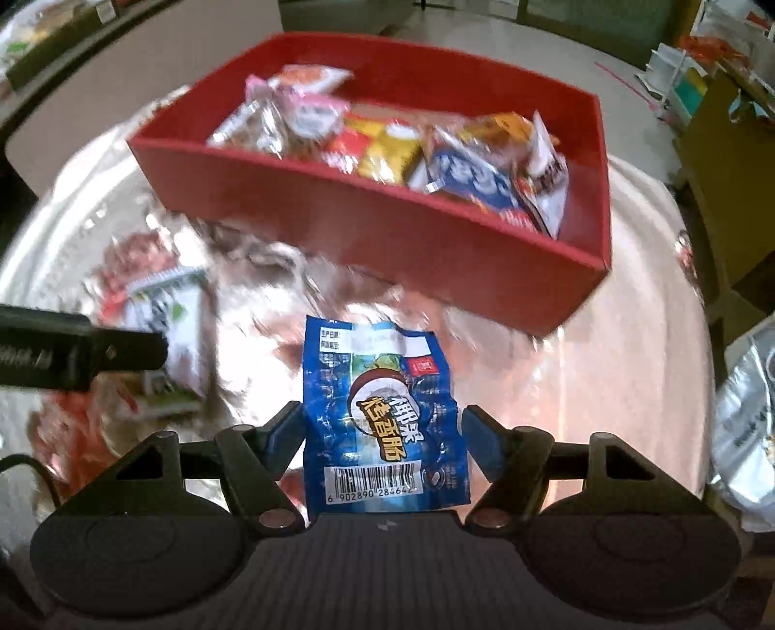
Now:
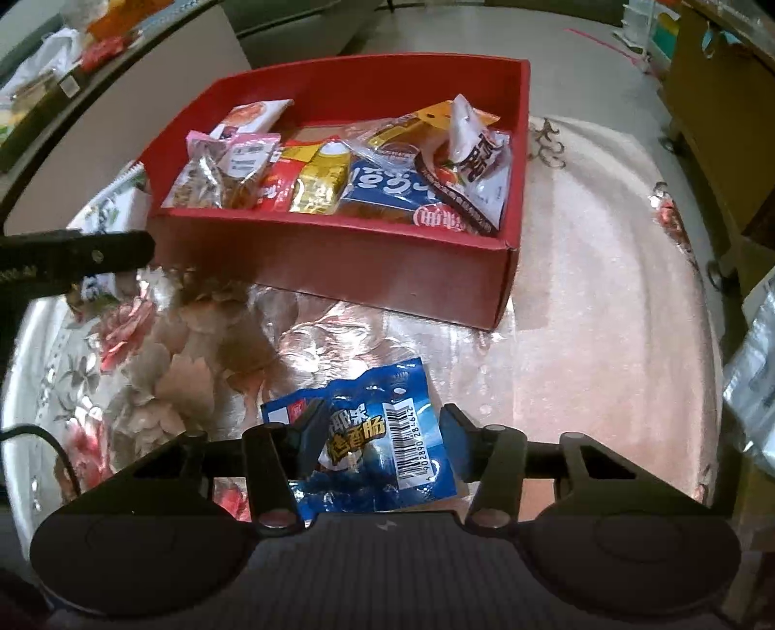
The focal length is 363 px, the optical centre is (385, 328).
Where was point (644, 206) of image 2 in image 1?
[670, 249]
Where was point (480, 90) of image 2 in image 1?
[548, 111]
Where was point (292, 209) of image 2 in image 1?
hidden
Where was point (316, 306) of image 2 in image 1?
[372, 286]
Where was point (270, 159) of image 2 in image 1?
[335, 125]
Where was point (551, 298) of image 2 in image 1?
[593, 317]
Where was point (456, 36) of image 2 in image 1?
[484, 46]
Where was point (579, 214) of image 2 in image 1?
[618, 245]
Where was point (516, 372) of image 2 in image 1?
[562, 380]
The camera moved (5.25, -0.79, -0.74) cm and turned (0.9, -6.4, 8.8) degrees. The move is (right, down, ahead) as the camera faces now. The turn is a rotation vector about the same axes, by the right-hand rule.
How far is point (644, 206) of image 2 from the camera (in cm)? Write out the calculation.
Same point in image 1: (670, 249)
Lens distortion: too large to triangulate
Depth by eye ≈ 20.2 cm
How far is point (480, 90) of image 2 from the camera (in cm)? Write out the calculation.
Same point in image 1: (548, 111)
Lens distortion: too large to triangulate
Depth by eye ≈ 22.3 cm
